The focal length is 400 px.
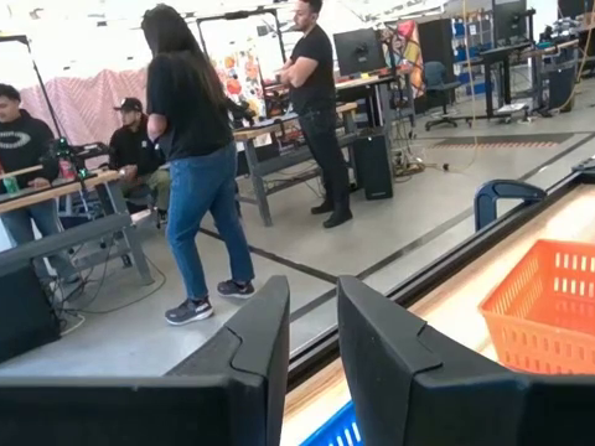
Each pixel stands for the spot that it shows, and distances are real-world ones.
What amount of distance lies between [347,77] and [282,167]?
3.837ft

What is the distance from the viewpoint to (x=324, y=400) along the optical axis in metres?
0.344

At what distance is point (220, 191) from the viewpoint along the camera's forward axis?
192.0 centimetres

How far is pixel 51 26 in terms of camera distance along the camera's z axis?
3296mm

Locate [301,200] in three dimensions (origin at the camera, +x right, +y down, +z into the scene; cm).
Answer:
(3.7, -22.3, 394.8)

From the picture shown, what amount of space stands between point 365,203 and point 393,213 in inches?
15.87

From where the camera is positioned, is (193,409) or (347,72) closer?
(193,409)

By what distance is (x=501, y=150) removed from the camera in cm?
405.6

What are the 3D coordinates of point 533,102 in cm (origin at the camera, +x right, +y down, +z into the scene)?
(286.4, -146.9, 498.5)

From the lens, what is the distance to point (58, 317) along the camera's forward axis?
8.287 feet

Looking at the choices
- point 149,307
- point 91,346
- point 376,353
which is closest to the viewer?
point 376,353

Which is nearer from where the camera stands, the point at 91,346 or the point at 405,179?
the point at 91,346

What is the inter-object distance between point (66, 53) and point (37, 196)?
79.82 inches

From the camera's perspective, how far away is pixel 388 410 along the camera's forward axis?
6.9cm

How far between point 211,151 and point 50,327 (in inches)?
61.18

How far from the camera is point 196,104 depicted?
65.08 inches

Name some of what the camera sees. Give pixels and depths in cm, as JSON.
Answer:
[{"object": "orange basket", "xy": [574, 310], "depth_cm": 39.1}]

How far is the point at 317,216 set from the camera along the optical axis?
3445 mm
